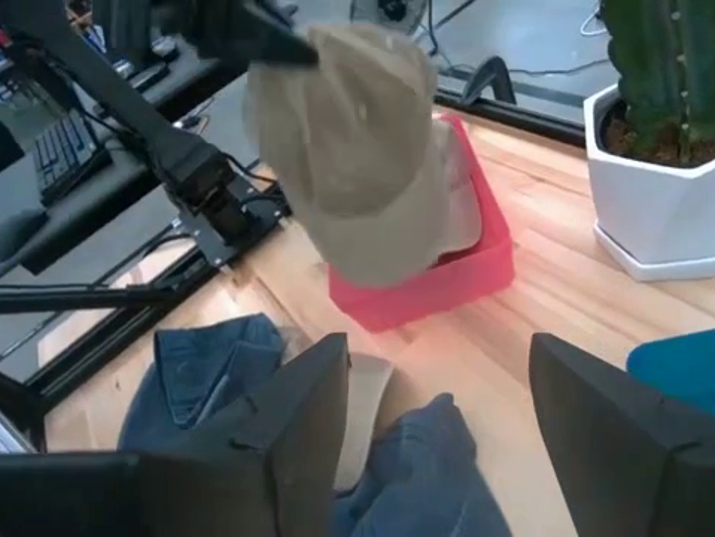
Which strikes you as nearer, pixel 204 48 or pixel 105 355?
pixel 204 48

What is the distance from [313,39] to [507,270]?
0.886 ft

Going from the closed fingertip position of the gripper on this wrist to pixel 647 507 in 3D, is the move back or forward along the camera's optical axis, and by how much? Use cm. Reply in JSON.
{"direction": "back", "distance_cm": 4.6}

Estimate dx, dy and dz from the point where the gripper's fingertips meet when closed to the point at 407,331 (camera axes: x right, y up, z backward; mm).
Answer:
(33, -47, -395)

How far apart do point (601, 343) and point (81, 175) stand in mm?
1021

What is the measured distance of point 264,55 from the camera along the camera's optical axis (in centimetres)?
35.7

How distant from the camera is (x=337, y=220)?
0.398 meters

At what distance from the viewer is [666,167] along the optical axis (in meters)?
0.315

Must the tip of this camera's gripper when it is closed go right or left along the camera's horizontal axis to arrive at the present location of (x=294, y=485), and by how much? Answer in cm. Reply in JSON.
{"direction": "left", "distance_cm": 2.9}

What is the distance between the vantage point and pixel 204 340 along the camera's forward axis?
0.581m

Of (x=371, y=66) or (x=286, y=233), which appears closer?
(x=371, y=66)

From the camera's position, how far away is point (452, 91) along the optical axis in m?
0.744

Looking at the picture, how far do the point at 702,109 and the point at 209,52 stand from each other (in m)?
0.347

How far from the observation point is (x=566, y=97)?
2.124 m

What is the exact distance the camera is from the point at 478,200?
1.718 ft

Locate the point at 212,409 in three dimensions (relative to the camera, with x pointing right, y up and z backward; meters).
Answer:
(-0.132, -0.129, -0.453)

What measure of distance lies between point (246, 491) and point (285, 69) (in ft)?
1.183

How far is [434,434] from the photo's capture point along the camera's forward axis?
0.359 meters

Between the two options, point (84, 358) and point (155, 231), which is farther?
point (155, 231)

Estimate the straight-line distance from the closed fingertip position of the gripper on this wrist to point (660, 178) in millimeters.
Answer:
298

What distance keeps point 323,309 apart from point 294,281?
0.265 feet

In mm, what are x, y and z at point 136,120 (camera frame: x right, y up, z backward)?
(-272, 183, -619)

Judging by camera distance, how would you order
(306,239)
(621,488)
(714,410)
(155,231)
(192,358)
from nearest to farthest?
(621,488), (714,410), (192,358), (306,239), (155,231)

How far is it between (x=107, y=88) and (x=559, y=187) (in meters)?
0.547

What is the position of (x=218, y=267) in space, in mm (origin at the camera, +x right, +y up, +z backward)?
(-198, 1, -714)

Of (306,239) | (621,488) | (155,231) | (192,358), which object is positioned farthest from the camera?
(155,231)

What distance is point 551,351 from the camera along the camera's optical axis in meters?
0.091
